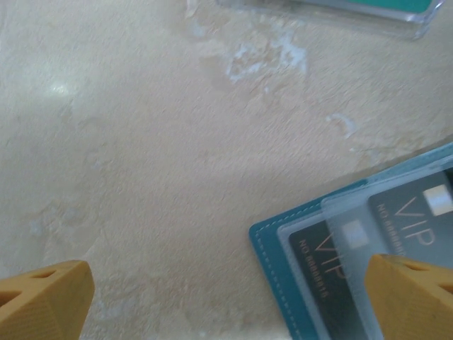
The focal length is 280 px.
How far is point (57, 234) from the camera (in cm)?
14.0
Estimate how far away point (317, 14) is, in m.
0.14
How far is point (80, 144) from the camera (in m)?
0.15
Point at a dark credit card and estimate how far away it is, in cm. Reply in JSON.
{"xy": [312, 244], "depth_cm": 11.9}
